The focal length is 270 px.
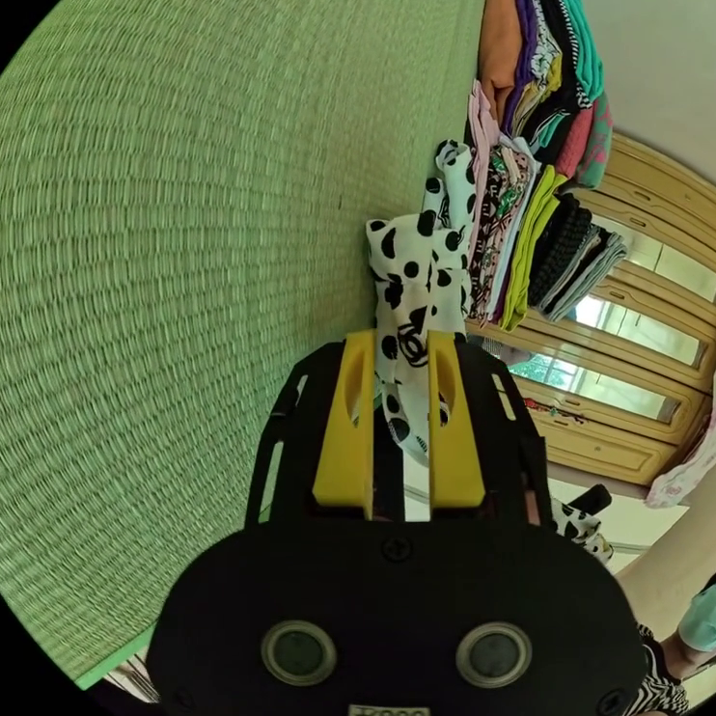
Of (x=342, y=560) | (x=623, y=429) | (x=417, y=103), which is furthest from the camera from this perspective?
(x=623, y=429)

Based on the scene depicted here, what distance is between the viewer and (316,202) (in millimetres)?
136

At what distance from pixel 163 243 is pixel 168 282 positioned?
1.4 cm

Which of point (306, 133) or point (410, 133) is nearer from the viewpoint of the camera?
point (306, 133)

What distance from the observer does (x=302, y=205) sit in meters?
0.127

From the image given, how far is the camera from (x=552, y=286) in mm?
901

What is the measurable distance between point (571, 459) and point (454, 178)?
212.8 cm

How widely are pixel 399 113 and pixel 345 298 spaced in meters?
0.168

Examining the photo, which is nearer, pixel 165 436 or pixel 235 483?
pixel 165 436

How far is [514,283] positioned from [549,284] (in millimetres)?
577

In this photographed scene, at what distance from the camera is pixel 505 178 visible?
1.413 feet

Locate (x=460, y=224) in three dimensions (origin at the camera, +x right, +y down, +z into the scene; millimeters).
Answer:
(123, -165, 293)

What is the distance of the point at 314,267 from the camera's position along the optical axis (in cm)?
15.7

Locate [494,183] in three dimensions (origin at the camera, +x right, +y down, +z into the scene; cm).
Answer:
(27.8, -36.8, 44.9)

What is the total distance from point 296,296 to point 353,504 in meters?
0.118

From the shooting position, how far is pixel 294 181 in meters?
0.115

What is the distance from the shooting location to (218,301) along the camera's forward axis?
108 millimetres

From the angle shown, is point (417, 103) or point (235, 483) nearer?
point (235, 483)

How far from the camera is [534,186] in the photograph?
1.402 feet

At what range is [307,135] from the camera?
10.7 cm

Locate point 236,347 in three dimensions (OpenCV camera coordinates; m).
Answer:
(-0.059, -0.004, 0.126)

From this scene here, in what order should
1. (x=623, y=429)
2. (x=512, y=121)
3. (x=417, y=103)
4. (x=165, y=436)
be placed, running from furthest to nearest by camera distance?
1. (x=623, y=429)
2. (x=512, y=121)
3. (x=417, y=103)
4. (x=165, y=436)

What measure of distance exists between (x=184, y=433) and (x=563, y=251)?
121.5 centimetres
